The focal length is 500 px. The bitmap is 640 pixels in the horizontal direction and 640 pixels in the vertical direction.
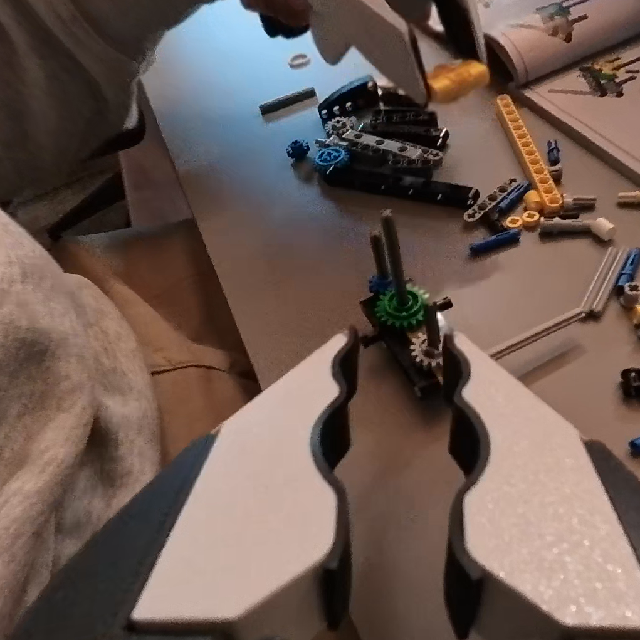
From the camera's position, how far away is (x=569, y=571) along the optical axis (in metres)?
0.061

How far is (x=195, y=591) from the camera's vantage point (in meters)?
0.066

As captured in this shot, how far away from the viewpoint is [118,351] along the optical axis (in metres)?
0.257

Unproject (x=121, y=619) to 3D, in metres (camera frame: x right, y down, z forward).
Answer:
(-0.024, 0.038, 0.064)

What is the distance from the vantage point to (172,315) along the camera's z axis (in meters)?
0.325

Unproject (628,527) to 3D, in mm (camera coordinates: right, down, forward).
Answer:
(46, 31, 66)

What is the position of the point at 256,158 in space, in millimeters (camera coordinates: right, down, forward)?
(-34, -95, 331)

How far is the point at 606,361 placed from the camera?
0.175m

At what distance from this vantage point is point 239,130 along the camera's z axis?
14.11 inches

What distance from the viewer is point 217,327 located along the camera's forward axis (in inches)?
11.94

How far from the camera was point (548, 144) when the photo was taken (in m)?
0.262

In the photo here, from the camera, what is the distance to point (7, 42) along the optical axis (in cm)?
32.4

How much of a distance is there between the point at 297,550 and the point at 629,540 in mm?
48

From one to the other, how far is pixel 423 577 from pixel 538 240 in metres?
0.157
